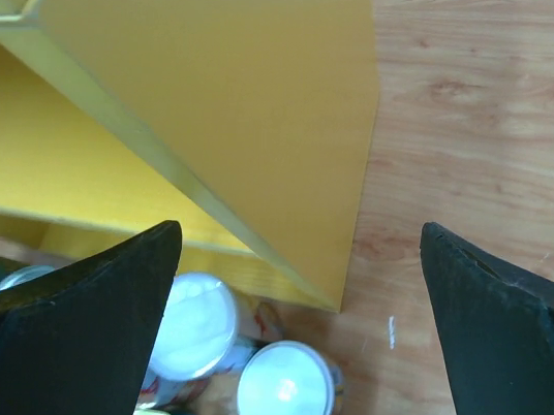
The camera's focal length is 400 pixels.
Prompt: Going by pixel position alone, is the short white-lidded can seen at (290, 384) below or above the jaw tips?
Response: Below.

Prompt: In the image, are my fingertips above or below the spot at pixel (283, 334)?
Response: Above.

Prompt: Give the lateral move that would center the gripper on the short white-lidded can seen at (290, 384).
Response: Left 1.1 cm.

